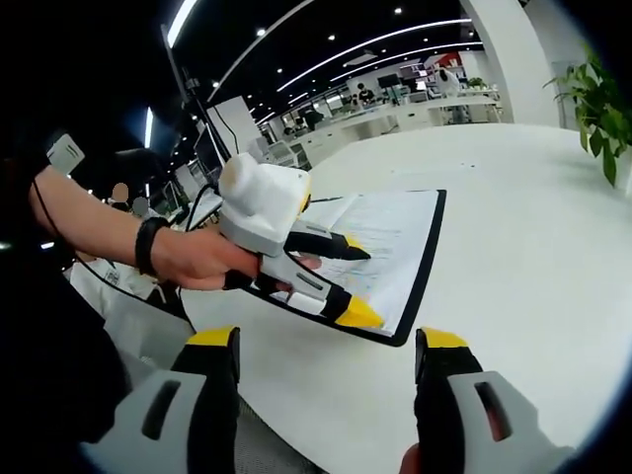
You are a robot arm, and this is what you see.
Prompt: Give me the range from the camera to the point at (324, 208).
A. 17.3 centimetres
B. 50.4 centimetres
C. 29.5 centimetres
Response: B.

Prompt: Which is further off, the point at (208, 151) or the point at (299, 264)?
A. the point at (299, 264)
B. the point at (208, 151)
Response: B.

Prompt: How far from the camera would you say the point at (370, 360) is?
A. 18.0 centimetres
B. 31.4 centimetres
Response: A.

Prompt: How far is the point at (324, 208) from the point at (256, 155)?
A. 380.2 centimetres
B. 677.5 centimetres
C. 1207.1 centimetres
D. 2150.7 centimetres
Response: A.

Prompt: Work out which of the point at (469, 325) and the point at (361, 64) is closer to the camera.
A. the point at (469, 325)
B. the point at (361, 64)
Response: A.

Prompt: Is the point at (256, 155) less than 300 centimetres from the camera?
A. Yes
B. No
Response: B.

